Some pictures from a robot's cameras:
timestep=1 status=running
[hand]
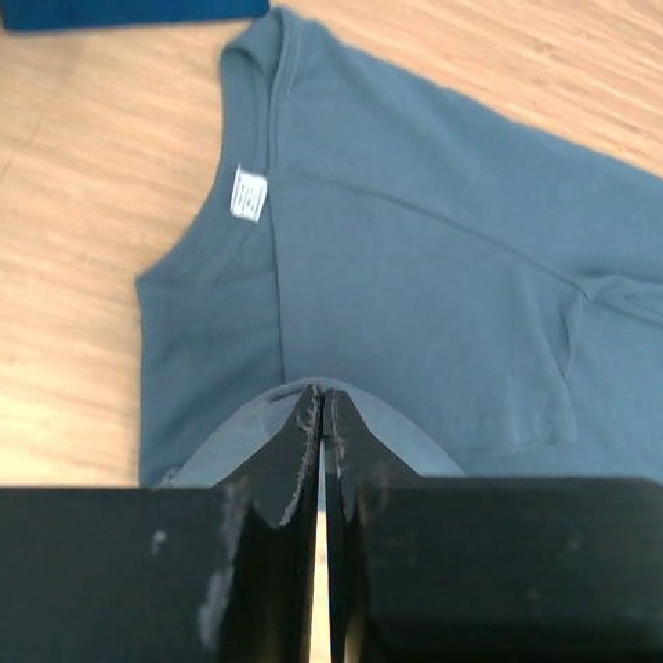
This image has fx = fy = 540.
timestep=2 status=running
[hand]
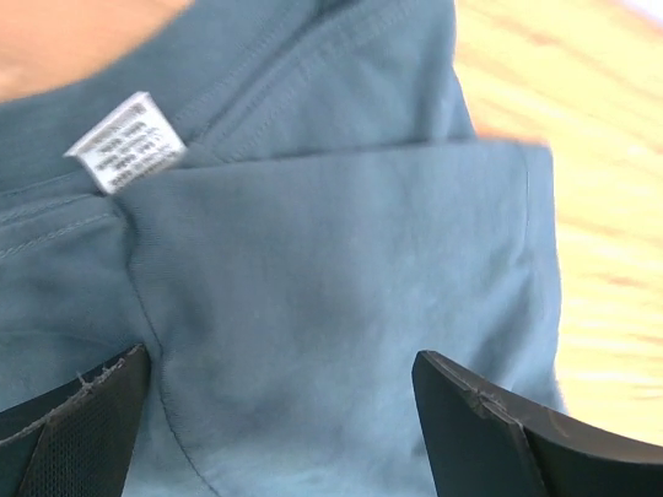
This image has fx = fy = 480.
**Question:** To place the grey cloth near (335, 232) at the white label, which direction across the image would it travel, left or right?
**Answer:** Left.

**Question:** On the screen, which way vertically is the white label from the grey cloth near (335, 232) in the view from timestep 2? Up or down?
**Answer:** Up.

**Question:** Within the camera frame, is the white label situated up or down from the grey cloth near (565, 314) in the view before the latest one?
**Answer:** Up.

